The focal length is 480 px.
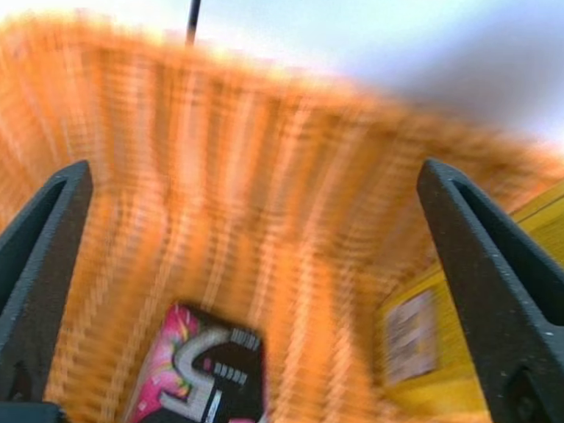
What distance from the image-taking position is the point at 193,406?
0.510 ft

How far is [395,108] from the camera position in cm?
20.7

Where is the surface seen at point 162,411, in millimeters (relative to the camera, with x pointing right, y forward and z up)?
(-39, 152, -65)

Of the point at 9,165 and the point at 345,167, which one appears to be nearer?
the point at 9,165

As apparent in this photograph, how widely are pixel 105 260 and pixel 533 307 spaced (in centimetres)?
18.7

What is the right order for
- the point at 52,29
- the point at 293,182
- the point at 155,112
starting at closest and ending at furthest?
the point at 52,29 < the point at 155,112 < the point at 293,182

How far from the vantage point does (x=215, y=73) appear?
19.1 centimetres

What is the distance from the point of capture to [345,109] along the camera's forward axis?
19.8 centimetres

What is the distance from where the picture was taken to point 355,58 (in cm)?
19.4

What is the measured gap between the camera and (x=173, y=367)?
6.39 inches

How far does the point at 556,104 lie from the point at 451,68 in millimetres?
47

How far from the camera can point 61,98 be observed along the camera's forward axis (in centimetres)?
19.4

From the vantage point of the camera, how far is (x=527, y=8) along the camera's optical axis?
169 mm

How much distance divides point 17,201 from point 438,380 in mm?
182

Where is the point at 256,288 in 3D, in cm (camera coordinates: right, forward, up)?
(-1.4, 24.0, -3.8)

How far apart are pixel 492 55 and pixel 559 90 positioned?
33mm

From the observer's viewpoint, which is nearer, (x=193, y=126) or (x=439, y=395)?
(x=439, y=395)

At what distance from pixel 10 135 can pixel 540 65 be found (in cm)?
20.6

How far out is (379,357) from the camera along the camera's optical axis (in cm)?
23.2

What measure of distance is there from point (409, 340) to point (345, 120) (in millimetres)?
94

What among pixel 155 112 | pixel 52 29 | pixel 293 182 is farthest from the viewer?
pixel 293 182

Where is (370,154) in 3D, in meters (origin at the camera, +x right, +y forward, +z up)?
(0.037, 0.211, 0.025)
